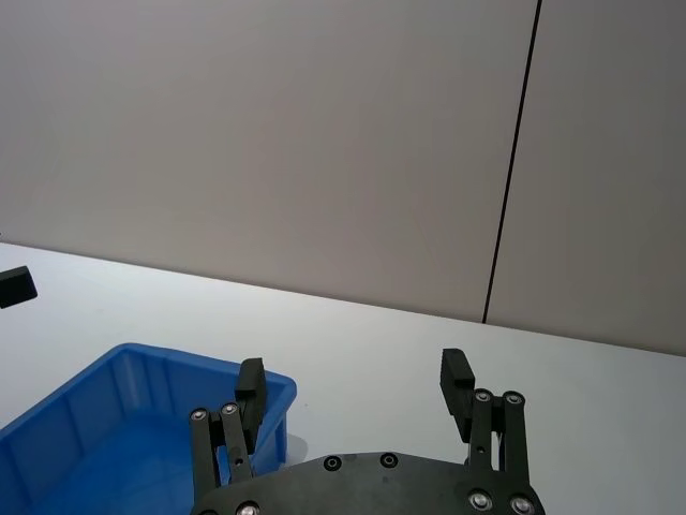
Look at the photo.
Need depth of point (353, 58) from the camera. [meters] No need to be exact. 0.50m
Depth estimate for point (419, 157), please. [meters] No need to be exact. 0.52m
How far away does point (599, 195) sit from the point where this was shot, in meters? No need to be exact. 0.47m
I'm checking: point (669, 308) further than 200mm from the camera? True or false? True
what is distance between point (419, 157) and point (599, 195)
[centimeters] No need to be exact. 21cm
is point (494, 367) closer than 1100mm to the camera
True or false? True
